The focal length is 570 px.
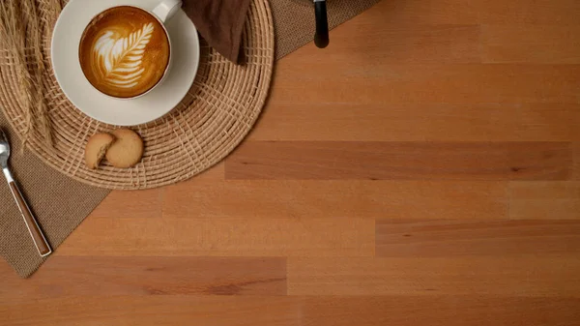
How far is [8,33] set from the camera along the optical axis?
0.82 m

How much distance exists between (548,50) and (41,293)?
2.83 feet

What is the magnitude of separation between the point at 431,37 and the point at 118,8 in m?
0.46

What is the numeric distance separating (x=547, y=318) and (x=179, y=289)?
574mm

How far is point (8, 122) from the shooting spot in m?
0.85

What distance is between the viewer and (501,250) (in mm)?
889

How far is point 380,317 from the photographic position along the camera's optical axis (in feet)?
2.92

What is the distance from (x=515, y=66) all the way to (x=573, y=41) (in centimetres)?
10

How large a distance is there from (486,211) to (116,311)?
59 cm

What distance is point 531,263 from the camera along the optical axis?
89 cm

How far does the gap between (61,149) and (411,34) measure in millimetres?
554

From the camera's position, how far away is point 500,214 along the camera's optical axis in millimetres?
887

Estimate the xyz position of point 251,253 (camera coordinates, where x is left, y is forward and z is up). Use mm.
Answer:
(59, 882, -140)

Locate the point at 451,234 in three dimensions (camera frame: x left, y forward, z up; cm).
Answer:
(-25, 89, -11)

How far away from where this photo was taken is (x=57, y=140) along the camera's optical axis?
2.77ft

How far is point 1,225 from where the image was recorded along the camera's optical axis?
0.86 meters

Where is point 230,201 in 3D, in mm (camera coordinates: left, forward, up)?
(91, 877, -59)

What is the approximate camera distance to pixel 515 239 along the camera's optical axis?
0.89 metres
